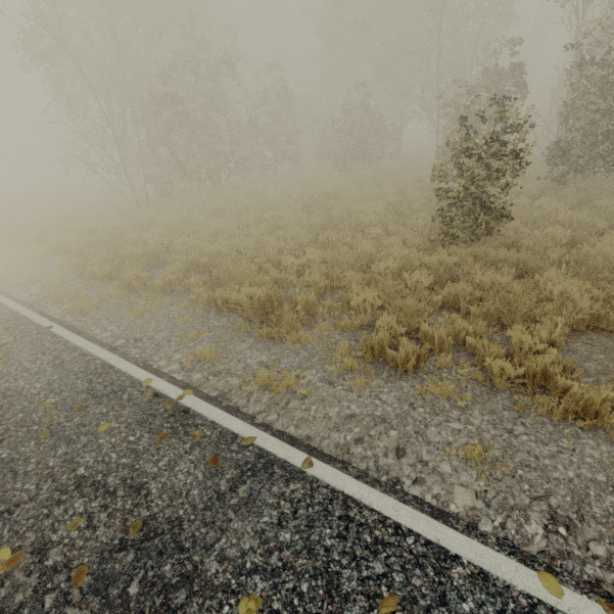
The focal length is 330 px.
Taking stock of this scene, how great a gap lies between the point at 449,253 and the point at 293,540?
20.1ft

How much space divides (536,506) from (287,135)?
73.0 ft

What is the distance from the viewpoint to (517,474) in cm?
302

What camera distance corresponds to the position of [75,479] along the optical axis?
3173mm

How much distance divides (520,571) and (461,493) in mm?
646

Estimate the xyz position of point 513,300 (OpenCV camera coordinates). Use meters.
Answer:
(2.99, -0.09, 4.75)

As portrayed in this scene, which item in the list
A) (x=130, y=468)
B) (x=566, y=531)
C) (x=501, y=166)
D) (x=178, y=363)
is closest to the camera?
(x=566, y=531)

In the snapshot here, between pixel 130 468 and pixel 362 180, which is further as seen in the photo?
pixel 362 180

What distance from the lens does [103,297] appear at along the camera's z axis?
23.9 ft

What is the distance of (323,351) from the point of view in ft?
16.0

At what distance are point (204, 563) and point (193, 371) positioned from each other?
2641mm

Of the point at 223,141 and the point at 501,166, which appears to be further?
the point at 223,141

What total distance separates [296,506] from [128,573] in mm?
1307

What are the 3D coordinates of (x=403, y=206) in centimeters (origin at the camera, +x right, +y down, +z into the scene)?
(305, -320, 1035)

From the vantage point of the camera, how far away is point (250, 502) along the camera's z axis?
285cm

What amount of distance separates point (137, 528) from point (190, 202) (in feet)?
49.4

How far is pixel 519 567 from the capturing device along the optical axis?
2.31 meters

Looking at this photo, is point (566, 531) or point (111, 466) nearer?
point (566, 531)

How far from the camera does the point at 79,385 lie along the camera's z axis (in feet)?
14.6

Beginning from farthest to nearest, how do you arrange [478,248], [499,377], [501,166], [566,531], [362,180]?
[362,180], [478,248], [501,166], [499,377], [566,531]

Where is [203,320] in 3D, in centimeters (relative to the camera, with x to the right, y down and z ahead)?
(-192, 24, 607)

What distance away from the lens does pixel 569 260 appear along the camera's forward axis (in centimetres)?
674

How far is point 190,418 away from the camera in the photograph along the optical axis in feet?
12.4
